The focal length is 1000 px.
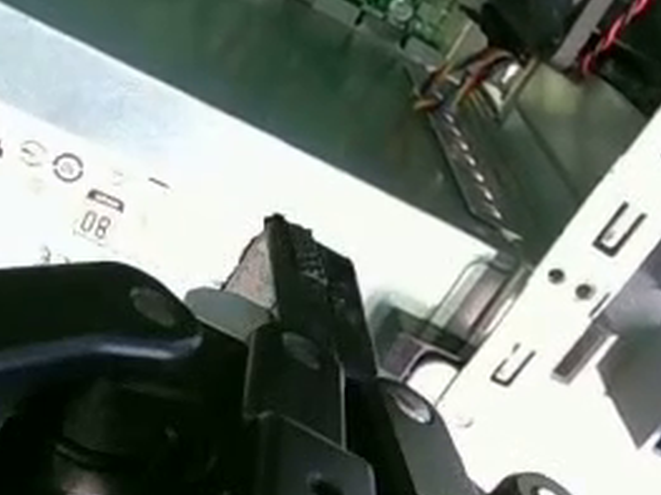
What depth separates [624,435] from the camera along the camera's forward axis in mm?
448

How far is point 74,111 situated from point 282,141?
0.04 m

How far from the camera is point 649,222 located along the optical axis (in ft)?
0.69

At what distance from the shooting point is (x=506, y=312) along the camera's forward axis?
0.22m

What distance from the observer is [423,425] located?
126mm

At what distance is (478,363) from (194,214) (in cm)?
7.1

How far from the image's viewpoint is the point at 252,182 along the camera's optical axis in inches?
8.50

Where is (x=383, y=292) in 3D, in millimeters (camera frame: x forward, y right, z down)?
(229, 12, 11)

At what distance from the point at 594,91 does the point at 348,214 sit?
0.268 feet

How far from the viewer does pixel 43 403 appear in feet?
0.34

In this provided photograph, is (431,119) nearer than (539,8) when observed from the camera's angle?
No

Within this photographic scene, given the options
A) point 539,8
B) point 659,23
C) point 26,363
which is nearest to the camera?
point 26,363

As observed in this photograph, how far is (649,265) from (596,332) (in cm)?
4.9

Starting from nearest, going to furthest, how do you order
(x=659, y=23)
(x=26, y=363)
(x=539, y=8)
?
(x=26, y=363) → (x=659, y=23) → (x=539, y=8)

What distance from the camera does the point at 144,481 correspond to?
11.1 cm

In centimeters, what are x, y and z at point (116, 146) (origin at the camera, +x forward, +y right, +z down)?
(21.0, -4.5, -2.1)

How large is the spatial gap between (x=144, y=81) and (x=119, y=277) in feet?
0.31

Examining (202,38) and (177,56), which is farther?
(202,38)

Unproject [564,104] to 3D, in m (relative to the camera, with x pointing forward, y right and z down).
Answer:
(0.280, 0.062, -0.038)

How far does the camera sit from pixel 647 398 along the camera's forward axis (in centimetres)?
40.6

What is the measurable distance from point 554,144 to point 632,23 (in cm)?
7.2

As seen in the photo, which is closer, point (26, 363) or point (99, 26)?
point (26, 363)

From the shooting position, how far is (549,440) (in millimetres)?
448
